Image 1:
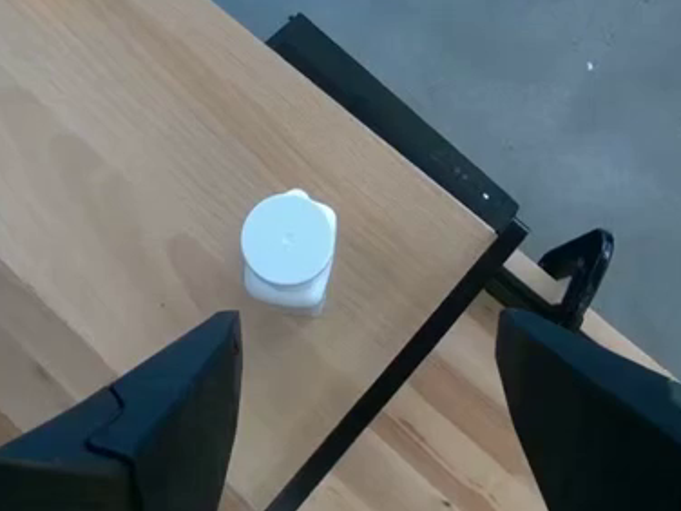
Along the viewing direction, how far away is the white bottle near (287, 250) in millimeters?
241 millimetres
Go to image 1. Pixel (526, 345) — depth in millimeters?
95 millimetres
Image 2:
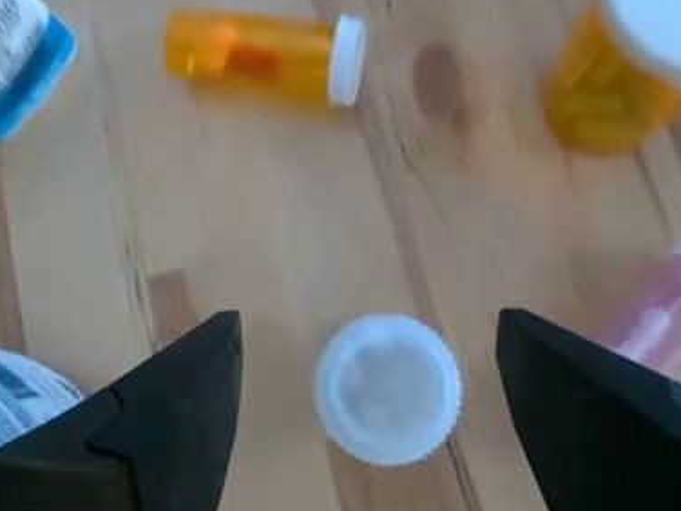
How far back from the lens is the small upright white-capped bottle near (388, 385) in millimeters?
124 millimetres
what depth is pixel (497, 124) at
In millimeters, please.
188 millimetres
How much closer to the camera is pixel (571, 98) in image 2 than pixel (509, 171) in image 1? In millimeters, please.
1216 millimetres
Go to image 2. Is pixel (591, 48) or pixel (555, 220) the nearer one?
pixel (591, 48)
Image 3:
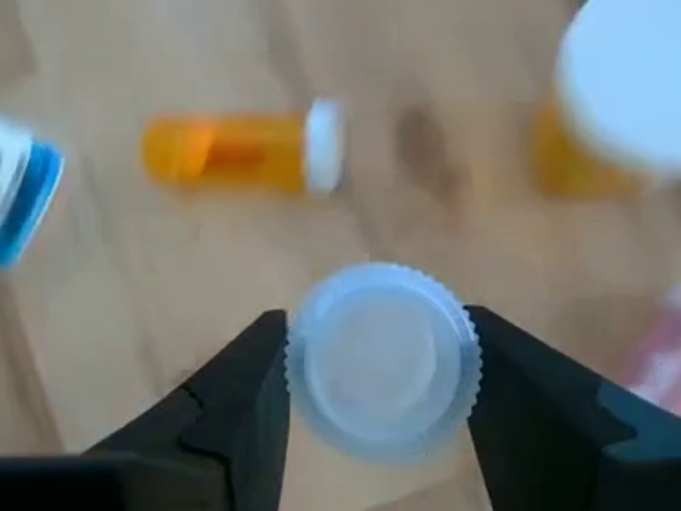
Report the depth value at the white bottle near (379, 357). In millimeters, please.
92 millimetres
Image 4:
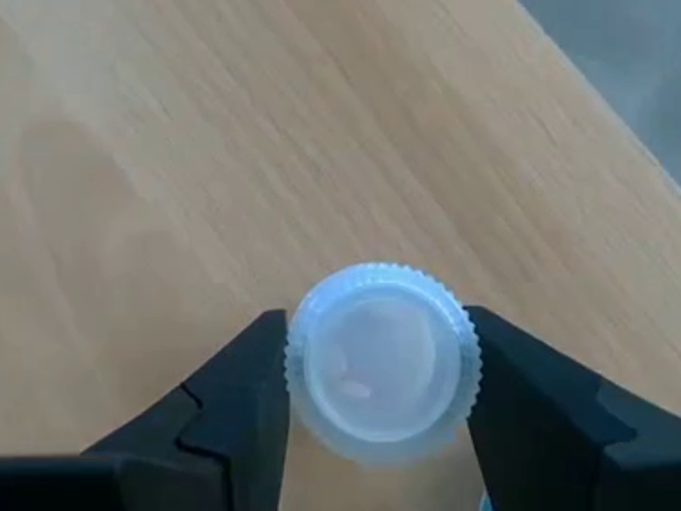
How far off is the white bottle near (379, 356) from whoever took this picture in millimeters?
92 millimetres
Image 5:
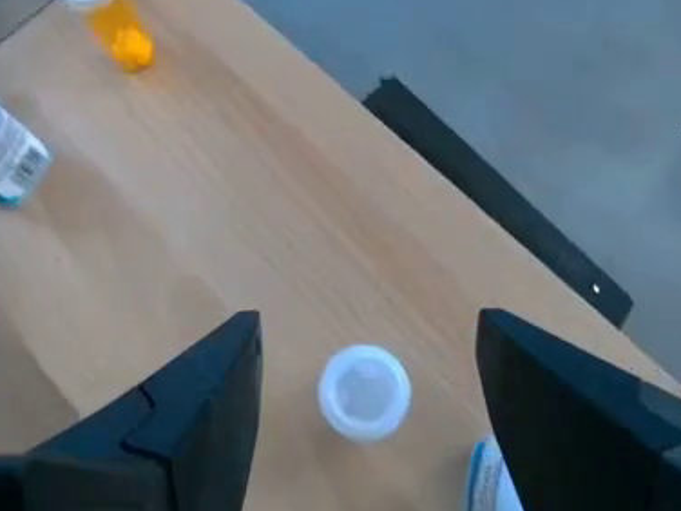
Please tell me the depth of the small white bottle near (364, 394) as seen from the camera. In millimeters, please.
198 millimetres
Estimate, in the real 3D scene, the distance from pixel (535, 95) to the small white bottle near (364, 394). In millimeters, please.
1326 millimetres
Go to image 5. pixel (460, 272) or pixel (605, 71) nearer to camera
pixel (460, 272)
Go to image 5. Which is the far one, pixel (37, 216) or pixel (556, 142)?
pixel (556, 142)
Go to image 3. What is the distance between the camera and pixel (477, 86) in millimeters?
192 millimetres
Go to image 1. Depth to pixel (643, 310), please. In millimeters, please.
1349 millimetres
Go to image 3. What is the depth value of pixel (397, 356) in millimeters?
92 millimetres
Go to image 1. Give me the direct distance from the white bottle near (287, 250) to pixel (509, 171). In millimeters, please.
1240 millimetres
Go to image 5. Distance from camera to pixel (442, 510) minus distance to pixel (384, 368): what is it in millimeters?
44 millimetres
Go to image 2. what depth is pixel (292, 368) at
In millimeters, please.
180 millimetres
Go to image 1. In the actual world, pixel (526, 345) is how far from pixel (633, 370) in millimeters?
17 millimetres
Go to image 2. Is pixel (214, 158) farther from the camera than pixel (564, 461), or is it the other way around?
pixel (214, 158)
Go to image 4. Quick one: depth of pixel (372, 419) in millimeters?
92 millimetres
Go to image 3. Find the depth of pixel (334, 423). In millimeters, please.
91 millimetres
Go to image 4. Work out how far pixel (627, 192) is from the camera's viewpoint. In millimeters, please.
158 millimetres
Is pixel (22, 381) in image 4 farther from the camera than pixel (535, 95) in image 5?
no
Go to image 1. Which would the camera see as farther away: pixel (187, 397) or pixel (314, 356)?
pixel (314, 356)
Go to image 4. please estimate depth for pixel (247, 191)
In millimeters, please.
148 millimetres
